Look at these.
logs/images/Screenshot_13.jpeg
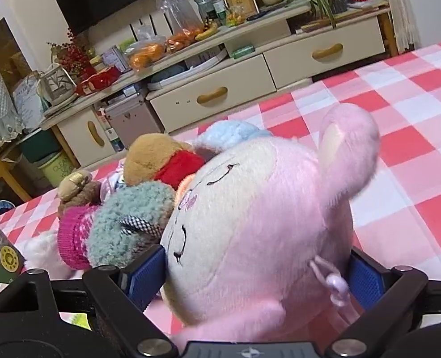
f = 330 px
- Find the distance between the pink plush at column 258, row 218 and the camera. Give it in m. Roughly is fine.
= 0.1
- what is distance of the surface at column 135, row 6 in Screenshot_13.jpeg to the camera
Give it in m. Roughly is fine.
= 1.4
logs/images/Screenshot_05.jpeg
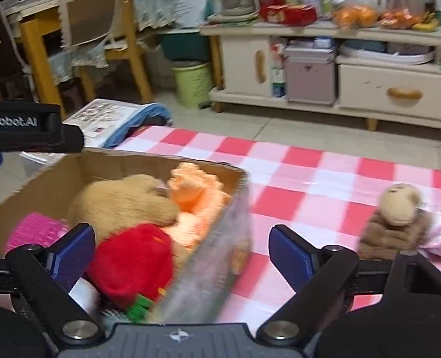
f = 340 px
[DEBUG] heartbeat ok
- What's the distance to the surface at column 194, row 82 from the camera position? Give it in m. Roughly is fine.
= 1.6
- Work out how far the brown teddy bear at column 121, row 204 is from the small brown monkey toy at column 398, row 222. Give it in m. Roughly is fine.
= 0.2
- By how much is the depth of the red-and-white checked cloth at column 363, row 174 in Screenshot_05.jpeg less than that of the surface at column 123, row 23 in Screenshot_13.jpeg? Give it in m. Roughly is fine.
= 1.1
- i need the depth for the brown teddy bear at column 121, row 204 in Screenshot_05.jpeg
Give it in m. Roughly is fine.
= 0.2
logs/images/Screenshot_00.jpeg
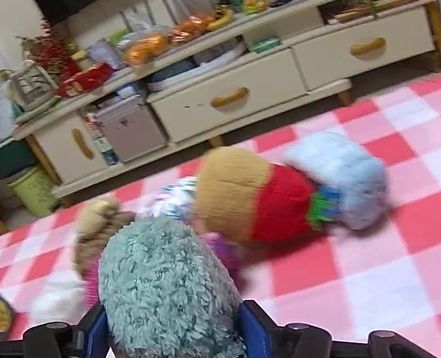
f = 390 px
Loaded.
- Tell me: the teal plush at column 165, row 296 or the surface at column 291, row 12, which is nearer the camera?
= teal plush at column 165, row 296
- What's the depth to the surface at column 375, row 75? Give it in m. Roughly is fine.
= 1.4
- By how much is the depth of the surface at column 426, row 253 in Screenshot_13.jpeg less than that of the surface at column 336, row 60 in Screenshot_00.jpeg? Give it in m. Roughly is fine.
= 1.1
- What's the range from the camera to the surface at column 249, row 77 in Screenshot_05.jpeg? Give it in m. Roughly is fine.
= 1.4
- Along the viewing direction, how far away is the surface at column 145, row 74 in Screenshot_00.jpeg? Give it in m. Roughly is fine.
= 1.3
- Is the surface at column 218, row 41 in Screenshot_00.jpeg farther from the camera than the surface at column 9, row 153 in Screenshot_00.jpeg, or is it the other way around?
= surface at column 9, row 153 in Screenshot_00.jpeg
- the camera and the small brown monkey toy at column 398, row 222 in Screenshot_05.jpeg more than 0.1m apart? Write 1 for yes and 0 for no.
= 1
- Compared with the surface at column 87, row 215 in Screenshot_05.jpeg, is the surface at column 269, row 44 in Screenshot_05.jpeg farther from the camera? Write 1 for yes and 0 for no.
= 1
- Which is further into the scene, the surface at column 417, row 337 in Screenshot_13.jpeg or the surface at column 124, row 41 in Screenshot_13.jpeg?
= surface at column 124, row 41 in Screenshot_13.jpeg
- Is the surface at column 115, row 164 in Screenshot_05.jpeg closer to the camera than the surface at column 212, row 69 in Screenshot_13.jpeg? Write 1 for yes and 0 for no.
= 1
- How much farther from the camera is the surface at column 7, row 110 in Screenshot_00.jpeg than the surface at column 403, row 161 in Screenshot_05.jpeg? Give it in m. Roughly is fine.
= 0.5
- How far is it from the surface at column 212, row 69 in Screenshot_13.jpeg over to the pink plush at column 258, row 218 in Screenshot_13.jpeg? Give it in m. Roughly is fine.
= 1.3
